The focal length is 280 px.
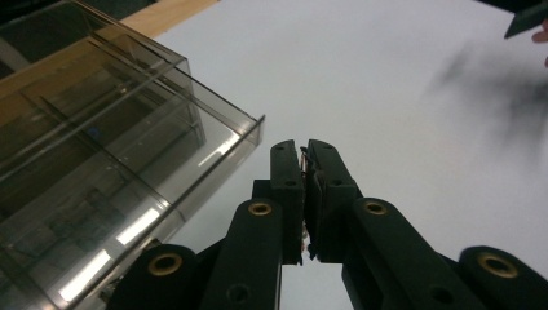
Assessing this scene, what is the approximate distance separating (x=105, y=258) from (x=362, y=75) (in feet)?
1.102

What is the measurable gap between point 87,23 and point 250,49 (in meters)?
0.187

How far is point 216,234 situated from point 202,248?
0.051 feet

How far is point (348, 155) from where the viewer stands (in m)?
0.287

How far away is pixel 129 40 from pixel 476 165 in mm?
348

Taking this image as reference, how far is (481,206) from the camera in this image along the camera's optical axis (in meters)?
0.265

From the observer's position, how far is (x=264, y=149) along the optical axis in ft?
0.934

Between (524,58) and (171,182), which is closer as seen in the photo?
(171,182)

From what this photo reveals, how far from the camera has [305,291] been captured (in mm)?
214

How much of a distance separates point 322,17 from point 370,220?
421 mm

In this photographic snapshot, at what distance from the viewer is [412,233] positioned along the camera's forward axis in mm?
63

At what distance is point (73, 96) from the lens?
26.4cm

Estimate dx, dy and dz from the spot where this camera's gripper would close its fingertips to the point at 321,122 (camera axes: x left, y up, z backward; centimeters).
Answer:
(-4.3, 4.2, -19.7)

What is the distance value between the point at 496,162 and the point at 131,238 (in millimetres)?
365

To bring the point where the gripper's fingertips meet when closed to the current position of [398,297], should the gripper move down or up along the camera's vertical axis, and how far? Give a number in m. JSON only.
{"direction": "down", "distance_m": 0.019}

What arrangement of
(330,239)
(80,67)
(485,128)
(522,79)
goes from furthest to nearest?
(522,79) > (485,128) > (80,67) > (330,239)

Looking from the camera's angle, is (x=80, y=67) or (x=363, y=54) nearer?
(x=80, y=67)

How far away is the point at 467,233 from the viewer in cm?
24.9

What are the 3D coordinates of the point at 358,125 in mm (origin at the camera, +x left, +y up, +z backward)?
(-95, 32, -309)

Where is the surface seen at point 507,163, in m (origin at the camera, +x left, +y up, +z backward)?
(-0.250, -0.009, -0.295)

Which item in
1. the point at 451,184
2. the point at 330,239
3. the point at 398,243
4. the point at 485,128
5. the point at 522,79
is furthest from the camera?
the point at 522,79

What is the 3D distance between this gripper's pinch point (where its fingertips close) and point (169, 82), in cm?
14.0

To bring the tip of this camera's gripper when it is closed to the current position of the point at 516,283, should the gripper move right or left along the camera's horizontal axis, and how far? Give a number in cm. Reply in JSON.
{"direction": "right", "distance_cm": 3.5}

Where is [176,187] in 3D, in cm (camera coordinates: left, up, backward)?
(8.7, -3.0, -25.4)

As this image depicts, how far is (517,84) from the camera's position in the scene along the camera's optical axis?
14.39 inches

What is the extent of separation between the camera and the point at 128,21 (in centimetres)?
41.9

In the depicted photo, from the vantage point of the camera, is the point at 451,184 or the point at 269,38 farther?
the point at 269,38
